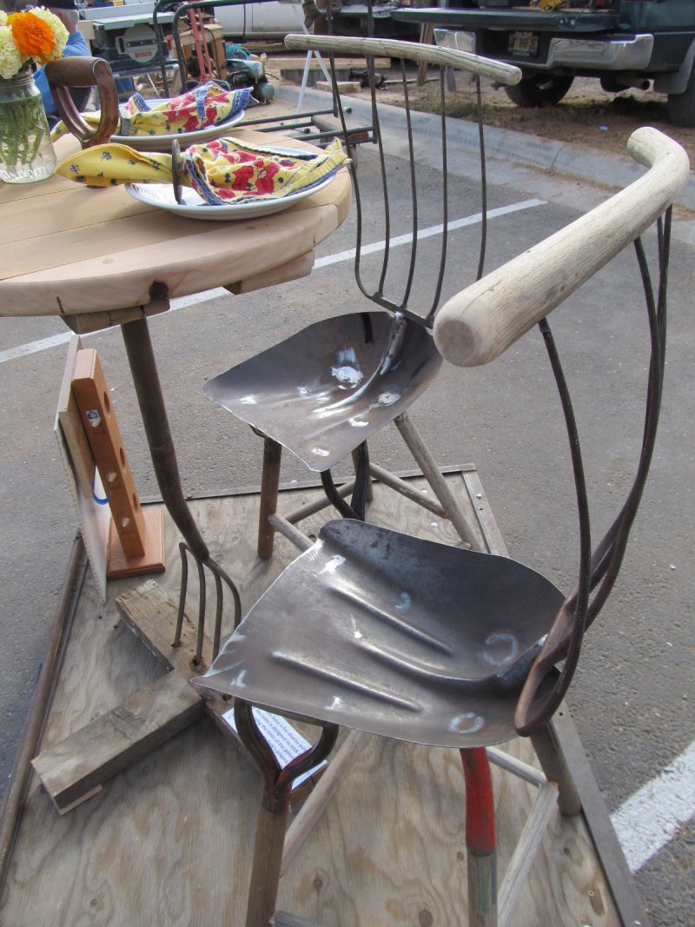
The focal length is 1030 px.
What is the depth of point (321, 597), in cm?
129.9
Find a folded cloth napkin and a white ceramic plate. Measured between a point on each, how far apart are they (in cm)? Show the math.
Folded cloth napkin: pixel (208, 168), depth ≈ 143.0 cm
White ceramic plate: pixel (214, 211), depth ≈ 137.3 cm
Offset across the image ≈ 7.5 cm
Depth offset = 143.0 − 137.3 = 5.7 cm
Straight-line distance = √(offset across the image² + depth offset²) = √(7.5² + 5.7²) = 9.4 cm
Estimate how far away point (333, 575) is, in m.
1.323
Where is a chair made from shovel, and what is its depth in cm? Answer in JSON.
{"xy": [367, 340], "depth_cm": 177.9}
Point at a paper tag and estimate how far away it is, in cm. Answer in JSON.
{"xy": [279, 739], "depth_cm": 163.3}
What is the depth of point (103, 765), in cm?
158.3
